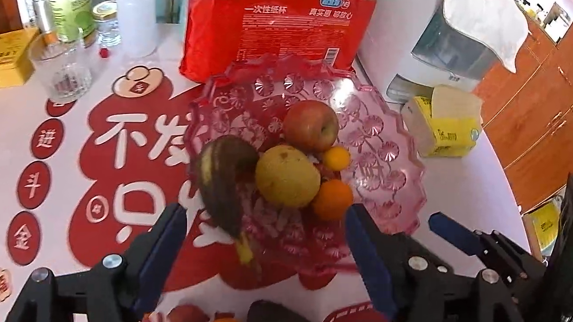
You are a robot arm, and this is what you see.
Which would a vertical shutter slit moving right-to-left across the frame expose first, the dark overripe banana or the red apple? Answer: The red apple.
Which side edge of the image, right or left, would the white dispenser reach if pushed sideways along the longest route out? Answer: Left.
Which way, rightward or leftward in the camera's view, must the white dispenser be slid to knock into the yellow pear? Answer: Leftward.
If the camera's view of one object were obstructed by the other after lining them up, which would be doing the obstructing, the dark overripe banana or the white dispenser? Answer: The dark overripe banana.
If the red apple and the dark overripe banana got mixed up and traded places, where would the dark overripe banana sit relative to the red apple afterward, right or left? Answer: Right.
